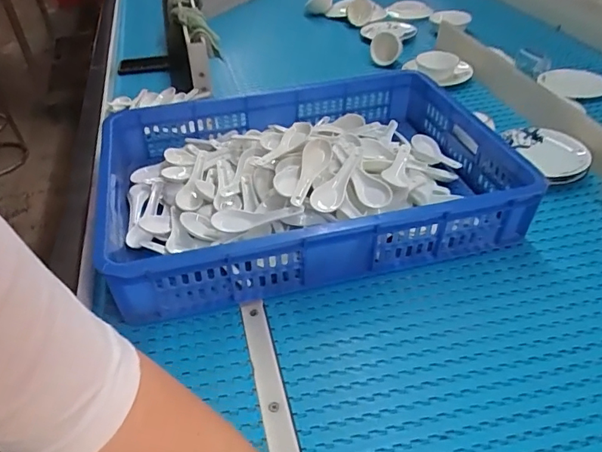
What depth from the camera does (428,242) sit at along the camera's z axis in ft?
2.167

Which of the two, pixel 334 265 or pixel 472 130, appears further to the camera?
pixel 472 130

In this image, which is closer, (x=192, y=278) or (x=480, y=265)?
(x=192, y=278)

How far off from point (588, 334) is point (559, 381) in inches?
3.41

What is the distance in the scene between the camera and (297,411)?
0.503 metres

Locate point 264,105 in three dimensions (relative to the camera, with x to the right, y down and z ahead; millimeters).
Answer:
(-67, -216, 867)

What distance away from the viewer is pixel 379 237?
64.5 cm

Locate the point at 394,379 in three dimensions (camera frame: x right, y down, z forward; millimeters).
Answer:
(105, 173, 532)

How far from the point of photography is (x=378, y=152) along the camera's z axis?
76.4cm

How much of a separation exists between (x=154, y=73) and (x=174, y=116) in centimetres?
41.1

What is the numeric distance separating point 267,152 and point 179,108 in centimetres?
21.4

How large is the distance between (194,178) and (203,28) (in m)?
0.461

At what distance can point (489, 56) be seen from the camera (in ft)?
3.831

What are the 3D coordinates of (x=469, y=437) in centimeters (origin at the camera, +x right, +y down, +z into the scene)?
(17.2, 21.6, 48.1)

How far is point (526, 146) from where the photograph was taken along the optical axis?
0.879 m

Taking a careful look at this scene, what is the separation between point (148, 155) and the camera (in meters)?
0.857

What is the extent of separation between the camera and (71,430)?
215mm

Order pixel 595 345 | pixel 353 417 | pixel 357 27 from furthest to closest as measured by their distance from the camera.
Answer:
pixel 357 27 > pixel 595 345 > pixel 353 417

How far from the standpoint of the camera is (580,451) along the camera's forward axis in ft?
1.541

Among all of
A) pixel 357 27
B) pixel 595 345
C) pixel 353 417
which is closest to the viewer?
pixel 353 417

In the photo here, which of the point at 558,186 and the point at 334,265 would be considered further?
the point at 558,186

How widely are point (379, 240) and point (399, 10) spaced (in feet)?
3.816

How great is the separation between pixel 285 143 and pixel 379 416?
41.2 centimetres
